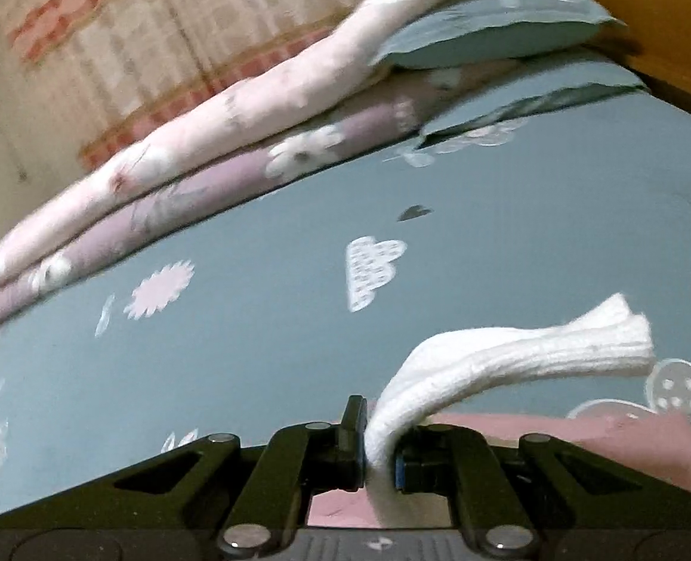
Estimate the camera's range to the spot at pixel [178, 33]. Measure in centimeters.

Approximately 179.3 centimeters.

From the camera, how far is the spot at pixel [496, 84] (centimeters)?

That's 69.4 centimeters.

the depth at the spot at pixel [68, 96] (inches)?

It's about 76.6 inches away.

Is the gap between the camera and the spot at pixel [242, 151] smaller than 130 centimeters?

yes

